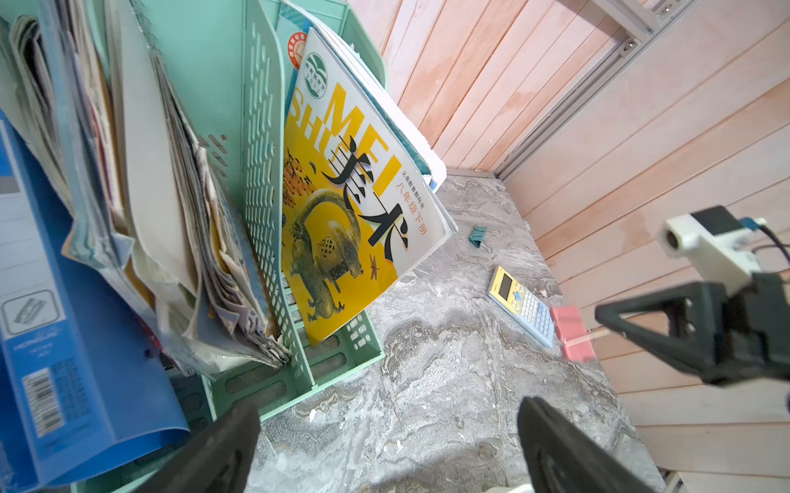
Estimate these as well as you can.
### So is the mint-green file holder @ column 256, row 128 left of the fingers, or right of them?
left

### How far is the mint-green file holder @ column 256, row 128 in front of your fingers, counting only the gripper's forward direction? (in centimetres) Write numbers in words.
twenty-one centimetres

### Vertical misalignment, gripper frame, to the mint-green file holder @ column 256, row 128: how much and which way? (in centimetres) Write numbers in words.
up seven centimetres

